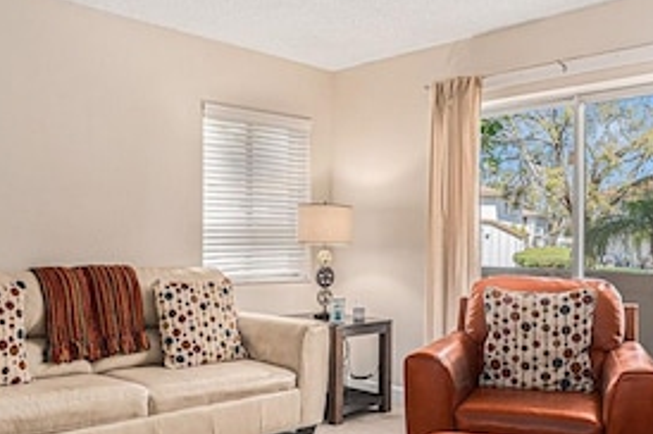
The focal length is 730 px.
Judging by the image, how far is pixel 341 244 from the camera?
16.4 ft

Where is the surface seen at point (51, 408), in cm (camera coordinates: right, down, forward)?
(-113, 81, 312)

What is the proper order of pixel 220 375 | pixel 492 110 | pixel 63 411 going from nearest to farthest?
pixel 63 411
pixel 220 375
pixel 492 110

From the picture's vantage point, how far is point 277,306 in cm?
528

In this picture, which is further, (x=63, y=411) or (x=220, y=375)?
(x=220, y=375)

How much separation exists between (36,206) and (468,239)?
8.14 feet

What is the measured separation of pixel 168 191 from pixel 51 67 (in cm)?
96

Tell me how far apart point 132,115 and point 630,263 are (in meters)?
3.04

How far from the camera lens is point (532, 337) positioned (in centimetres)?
318

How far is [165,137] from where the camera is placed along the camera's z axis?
465 centimetres

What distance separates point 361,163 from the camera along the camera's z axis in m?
5.39

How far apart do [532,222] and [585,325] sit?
1.38 meters

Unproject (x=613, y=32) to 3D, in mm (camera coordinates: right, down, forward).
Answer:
(1570, -1000, 3900)

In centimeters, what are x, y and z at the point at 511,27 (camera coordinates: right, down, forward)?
(114, -115, 442)

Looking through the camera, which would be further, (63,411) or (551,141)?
(551,141)

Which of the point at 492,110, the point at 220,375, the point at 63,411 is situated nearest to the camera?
the point at 63,411

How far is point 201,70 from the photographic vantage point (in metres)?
4.85

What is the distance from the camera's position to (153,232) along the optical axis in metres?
4.58

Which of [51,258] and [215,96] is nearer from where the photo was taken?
[51,258]

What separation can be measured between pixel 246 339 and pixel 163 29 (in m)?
1.97

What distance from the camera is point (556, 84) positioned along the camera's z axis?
421 cm

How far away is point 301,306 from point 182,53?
6.44 feet

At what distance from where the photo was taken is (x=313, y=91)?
217 inches
